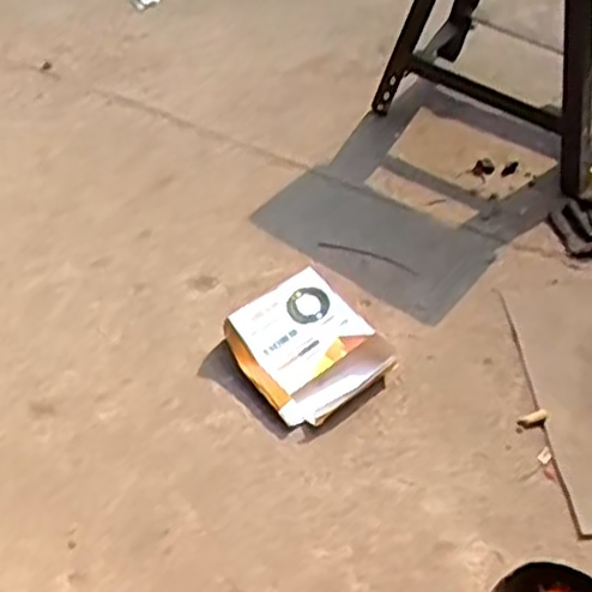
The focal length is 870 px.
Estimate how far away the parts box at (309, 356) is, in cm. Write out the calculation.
Opposite edges: (264, 293), (349, 401)
Real size ≈ 13.8 cm
Apparent size = √((349 − 264)² + (401 − 293)²) = 137 px
Distance from the camera = focal length × real size / apparent size = 870 × 13.8 / 137 = 87.6 cm
